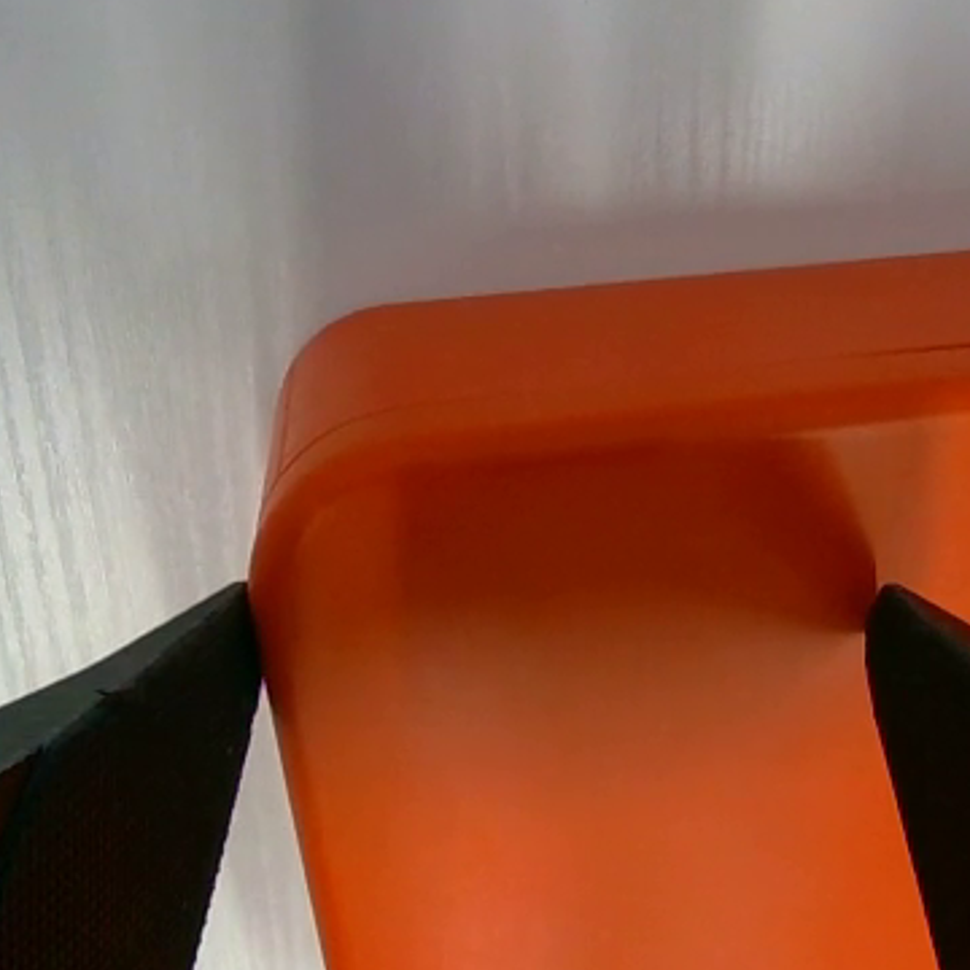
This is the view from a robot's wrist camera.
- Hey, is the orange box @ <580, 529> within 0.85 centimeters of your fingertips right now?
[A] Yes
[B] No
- B
